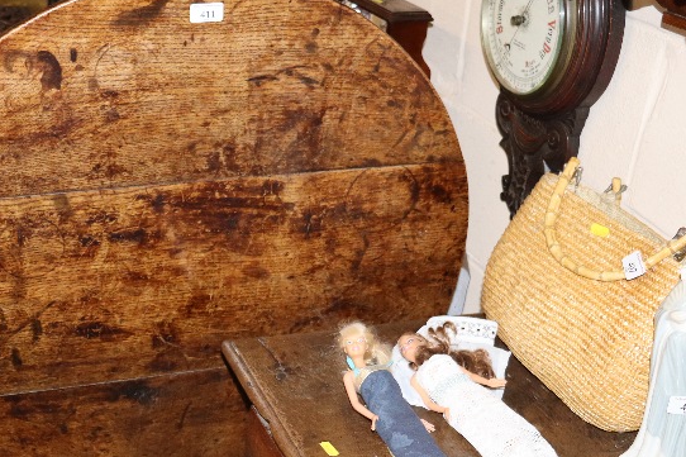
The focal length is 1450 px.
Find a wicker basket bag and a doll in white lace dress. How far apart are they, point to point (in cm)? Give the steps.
Wicker basket bag: at (581, 295), depth ≈ 157.1 cm
Doll in white lace dress: at (482, 413), depth ≈ 153.9 cm
Difference across the image ≈ 17.1 cm
Depth difference = 157.1 − 153.9 = 3.2 cm
Total distance = √(difference across the image² + depth difference²) = √(17.1² + 3.2²) = 17.4 cm
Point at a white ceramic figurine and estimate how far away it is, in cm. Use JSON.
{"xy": [680, 380], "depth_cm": 142.3}
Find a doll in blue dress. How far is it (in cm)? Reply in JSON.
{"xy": [396, 415], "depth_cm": 153.7}
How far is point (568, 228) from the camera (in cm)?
161.5
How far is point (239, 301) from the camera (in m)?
1.891
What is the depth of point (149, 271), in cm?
183.7
